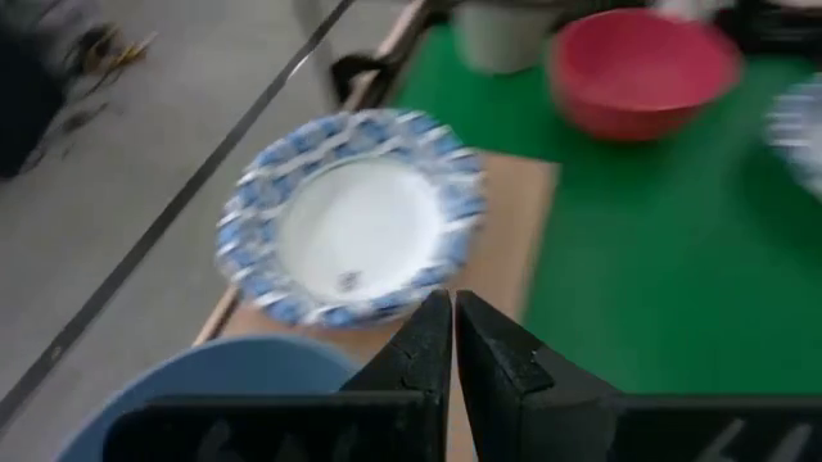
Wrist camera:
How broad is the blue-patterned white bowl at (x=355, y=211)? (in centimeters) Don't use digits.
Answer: Eighteen centimetres.
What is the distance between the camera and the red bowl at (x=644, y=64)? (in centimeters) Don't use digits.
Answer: Forty-two centimetres.
